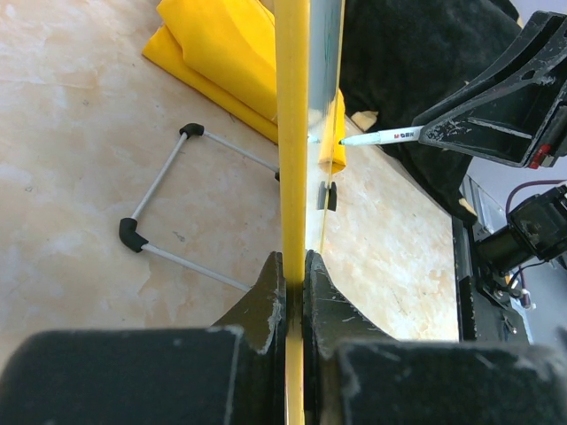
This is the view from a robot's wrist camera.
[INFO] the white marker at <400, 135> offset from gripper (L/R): Right 77 mm
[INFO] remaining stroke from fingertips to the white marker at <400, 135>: 144 mm
